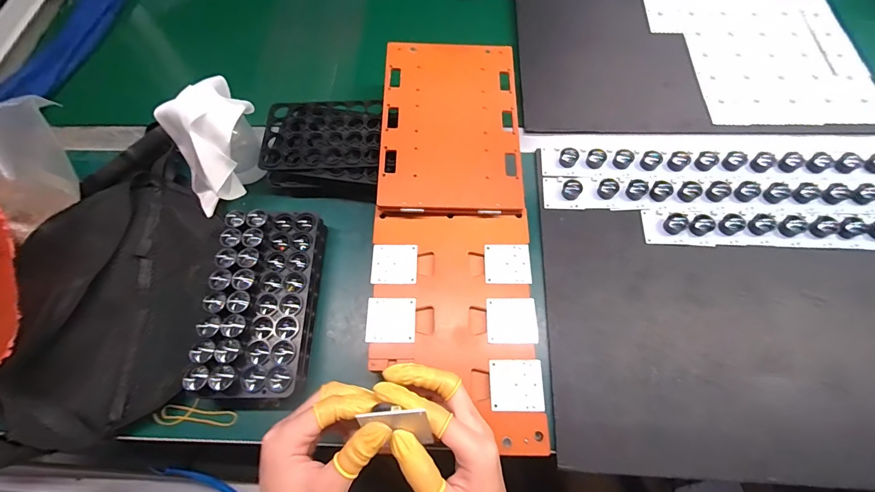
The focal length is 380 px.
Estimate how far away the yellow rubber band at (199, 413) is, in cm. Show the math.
Edges: (151, 415), (238, 417)
True size ≈ 8.7 cm
Size in the image = sqrt((238 - 151)^2 + (417 - 415)^2) = 87 px
Depth = focal length * true size / size in the image = 380 * 8.7 / 87 = 38.0 cm
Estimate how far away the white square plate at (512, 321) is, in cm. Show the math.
Edges: (486, 321), (537, 321)
True size ≈ 5.0 cm
Size in the image = 537 - 486 = 51 px
Depth = focal length * true size / size in the image = 380 * 5.0 / 51 = 37.3 cm
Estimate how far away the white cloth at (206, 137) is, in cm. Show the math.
Edges: (189, 85), (246, 193)
True size ≈ 14.0 cm
Size in the image = sqrt((246 - 189)^2 + (193 - 85)^2) = 122 px
Depth = focal length * true size / size in the image = 380 * 14.0 / 122 = 43.6 cm
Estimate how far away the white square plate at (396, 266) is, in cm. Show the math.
Edges: (371, 264), (417, 264)
True size ≈ 4.8 cm
Size in the image = 417 - 371 = 46 px
Depth = focal length * true size / size in the image = 380 * 4.8 / 46 = 39.7 cm
